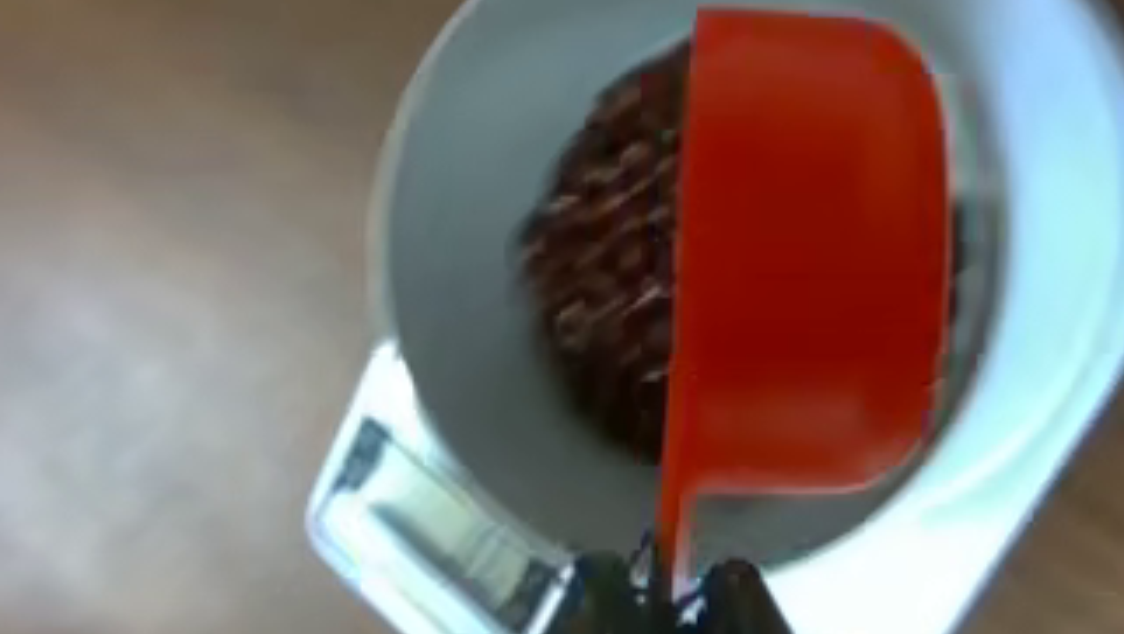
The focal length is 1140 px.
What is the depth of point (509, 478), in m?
0.212
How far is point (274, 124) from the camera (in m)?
0.344
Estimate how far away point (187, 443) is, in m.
0.347
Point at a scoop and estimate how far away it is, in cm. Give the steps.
Pixel: (817, 204)
Opposite edges: (798, 489), (828, 17)
Size in pixels = √((828 - 798)² + (489 - 17)²) = 473 px
Actual size ≈ 4.4 cm
Depth = focal length · actual size / size in pixels = 1140 · 4.4 / 473 = 10.6 cm
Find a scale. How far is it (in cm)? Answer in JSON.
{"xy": [460, 572], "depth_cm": 28.5}
